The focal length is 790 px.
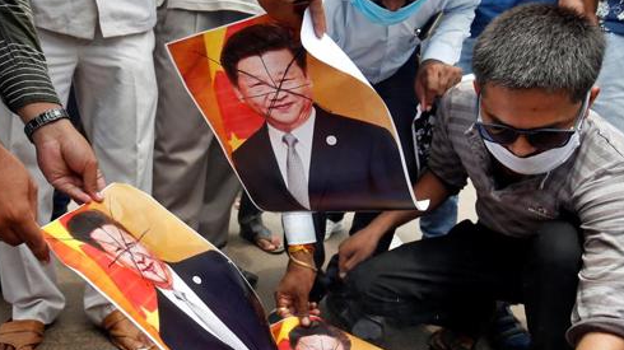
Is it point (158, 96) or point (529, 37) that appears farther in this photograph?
point (158, 96)

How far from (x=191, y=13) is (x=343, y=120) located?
755 mm

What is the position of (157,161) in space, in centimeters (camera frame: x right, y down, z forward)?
(-44, -4, 223)

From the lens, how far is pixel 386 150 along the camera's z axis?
1512 millimetres

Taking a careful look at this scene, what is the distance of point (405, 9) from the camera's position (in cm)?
184

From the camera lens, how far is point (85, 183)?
1.31 metres

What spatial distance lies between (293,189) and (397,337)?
736 millimetres

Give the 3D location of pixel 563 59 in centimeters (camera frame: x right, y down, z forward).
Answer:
(49, -23, 157)

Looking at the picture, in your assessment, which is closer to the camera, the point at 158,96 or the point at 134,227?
the point at 134,227

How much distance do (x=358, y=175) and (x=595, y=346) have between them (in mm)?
540

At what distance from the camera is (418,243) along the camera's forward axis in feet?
6.73

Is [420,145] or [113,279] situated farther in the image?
[420,145]

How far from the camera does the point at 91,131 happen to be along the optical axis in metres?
1.95

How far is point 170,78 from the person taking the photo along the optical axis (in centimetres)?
215

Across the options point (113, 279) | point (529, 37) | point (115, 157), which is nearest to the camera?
point (113, 279)

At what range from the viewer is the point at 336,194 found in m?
1.62

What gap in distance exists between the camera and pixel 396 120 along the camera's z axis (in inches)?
84.0

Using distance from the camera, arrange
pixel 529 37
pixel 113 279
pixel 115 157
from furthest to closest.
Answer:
pixel 115 157 → pixel 529 37 → pixel 113 279

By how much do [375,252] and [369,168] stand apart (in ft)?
2.05

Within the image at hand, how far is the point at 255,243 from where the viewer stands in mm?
2677

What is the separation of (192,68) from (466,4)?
2.83ft

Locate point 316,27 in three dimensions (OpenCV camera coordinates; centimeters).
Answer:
(1, -26, 141)

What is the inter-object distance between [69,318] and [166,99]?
25.2 inches
